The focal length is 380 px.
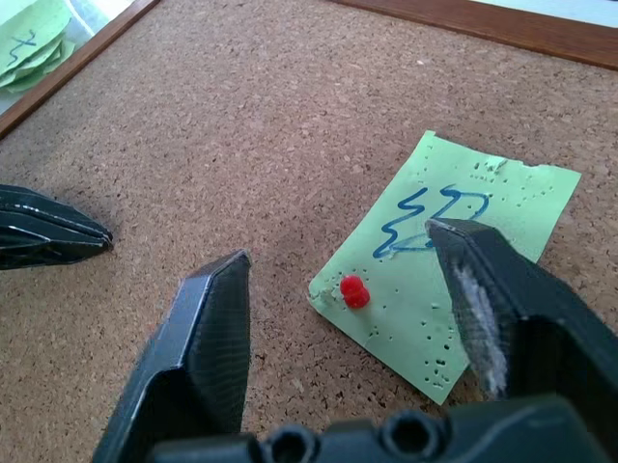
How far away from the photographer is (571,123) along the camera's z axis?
12.9 centimetres

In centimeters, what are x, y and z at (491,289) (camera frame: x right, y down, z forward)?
(3.3, 1.0, 6.7)

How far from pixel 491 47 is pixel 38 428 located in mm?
223

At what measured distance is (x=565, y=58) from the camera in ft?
0.467

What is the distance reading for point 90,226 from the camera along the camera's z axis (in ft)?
0.510

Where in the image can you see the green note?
[410,290]

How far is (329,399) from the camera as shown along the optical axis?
0.109 m

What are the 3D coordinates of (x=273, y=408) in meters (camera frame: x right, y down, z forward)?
(-0.009, 0.052, 0.112)

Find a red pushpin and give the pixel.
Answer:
[353,291]

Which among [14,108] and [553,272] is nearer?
[553,272]

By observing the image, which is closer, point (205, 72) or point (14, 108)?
point (205, 72)

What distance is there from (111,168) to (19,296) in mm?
69

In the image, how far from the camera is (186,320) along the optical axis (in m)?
0.069

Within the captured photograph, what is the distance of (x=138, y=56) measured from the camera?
0.740 feet

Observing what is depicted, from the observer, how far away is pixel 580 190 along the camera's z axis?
0.118 metres

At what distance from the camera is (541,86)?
13.9 centimetres

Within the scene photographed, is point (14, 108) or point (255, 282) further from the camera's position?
point (14, 108)

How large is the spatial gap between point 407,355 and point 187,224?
9.7 centimetres

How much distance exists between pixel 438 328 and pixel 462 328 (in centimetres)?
2.1
